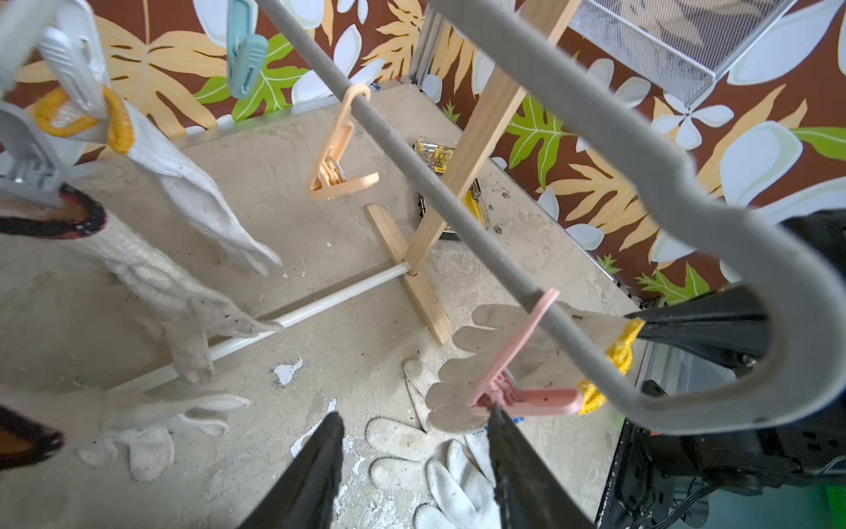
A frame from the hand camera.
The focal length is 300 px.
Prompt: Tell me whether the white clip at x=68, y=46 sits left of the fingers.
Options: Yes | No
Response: Yes

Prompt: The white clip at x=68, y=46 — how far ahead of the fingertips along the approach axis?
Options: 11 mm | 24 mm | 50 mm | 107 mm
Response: 107 mm

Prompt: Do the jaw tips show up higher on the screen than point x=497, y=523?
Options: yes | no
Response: yes

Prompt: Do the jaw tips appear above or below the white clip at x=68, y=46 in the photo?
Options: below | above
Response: below

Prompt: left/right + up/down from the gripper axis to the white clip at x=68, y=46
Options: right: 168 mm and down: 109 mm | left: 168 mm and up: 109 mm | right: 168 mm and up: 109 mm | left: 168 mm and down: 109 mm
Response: left: 168 mm and up: 109 mm

